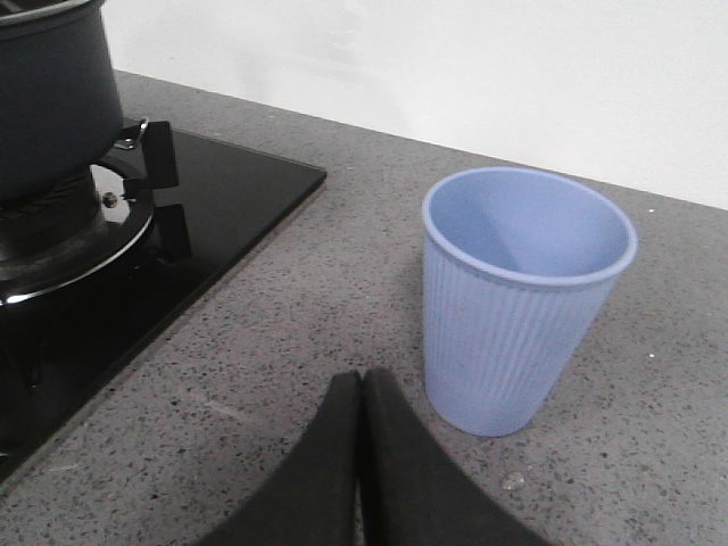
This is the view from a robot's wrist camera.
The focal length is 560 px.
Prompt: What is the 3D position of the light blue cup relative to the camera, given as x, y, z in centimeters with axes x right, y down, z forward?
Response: 7.8, -0.6, 26.9

